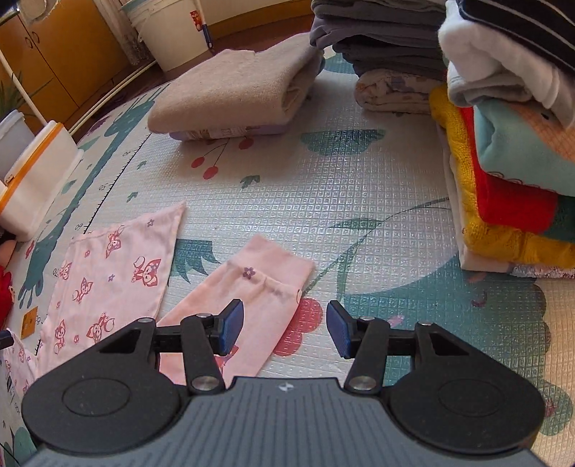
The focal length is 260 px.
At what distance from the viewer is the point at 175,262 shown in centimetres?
27.8

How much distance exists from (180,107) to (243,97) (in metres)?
0.110

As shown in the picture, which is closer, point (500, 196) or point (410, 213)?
point (500, 196)

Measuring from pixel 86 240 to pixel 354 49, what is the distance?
19.80 inches

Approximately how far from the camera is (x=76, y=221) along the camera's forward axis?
0.437 metres

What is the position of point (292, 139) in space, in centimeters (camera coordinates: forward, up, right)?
(33.3, 13.4, 1.2)

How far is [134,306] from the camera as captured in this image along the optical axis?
0.844ft

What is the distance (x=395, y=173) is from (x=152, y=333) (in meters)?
0.259

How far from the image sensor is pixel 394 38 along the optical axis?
8.73 inches

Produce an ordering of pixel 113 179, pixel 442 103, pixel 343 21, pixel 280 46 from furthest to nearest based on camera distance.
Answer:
1. pixel 113 179
2. pixel 280 46
3. pixel 343 21
4. pixel 442 103

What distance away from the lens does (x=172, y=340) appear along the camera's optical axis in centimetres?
8.0

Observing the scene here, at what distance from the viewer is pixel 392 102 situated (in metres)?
0.299

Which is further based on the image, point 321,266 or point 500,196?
point 321,266

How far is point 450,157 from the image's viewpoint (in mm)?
211

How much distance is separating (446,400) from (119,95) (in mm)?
1592

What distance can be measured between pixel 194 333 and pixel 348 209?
198 millimetres

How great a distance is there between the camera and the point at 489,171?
0.102 meters

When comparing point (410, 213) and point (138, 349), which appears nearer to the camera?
point (138, 349)

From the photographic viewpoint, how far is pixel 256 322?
21.3cm

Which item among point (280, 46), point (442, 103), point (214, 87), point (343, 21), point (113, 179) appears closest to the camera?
point (442, 103)

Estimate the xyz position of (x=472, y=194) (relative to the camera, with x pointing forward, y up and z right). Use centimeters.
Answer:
(14.3, 3.1, 12.5)

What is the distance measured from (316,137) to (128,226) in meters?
0.288

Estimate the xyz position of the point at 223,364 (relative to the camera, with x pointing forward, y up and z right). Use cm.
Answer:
(19.9, -10.0, -4.9)
